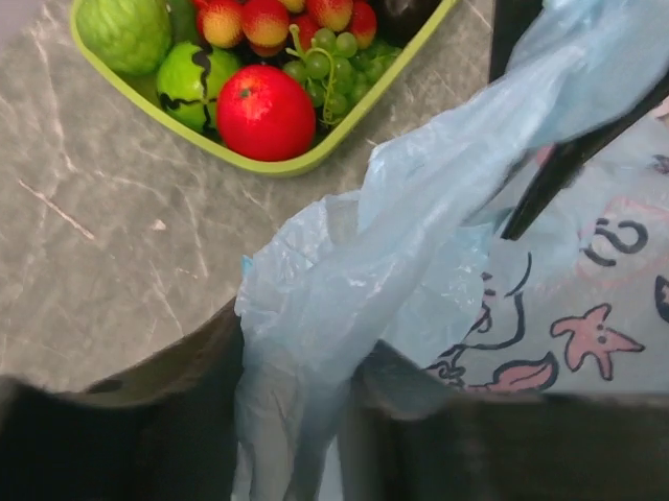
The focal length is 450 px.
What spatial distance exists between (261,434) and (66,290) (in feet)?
1.232

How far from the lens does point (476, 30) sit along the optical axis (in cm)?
46.0

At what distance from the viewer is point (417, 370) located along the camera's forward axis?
0.088 meters

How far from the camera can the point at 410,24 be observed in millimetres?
410

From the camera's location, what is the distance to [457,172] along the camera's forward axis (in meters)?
0.105

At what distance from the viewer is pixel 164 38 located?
0.364 m

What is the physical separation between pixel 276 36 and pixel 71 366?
338 mm

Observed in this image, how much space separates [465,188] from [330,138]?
0.261 metres

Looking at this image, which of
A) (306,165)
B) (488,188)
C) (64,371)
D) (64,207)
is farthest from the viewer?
(64,207)

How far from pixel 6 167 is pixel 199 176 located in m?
0.201

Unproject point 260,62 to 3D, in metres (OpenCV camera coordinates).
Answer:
(-0.065, -0.166, 0.395)

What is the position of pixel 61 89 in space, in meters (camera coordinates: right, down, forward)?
(-0.285, -0.169, 0.453)

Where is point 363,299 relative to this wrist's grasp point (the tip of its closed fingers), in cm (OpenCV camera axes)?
(2.1, -0.7, -4.6)

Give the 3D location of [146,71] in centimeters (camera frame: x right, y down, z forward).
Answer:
(-15.9, -15.2, 37.4)

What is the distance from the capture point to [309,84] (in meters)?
0.375

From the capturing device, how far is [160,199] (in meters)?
0.426

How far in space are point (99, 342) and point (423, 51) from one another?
0.419 m

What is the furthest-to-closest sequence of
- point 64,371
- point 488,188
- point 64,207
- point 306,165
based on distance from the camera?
point 64,207 > point 64,371 > point 306,165 > point 488,188

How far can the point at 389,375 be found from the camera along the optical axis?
84 millimetres

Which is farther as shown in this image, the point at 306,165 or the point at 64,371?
the point at 64,371

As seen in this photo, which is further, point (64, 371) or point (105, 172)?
point (105, 172)

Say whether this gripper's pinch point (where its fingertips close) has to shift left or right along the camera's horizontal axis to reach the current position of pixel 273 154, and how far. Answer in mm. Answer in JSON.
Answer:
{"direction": "left", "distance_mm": 34}

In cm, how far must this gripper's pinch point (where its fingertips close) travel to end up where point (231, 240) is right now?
28.2

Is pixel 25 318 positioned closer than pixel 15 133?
Yes

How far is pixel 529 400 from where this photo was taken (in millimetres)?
34

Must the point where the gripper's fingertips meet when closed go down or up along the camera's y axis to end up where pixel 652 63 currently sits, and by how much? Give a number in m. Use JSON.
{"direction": "up", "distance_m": 0.058}
